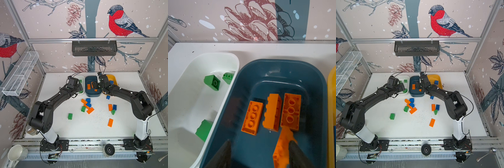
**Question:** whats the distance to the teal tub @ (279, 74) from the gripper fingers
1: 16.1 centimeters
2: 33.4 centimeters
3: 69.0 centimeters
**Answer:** 1

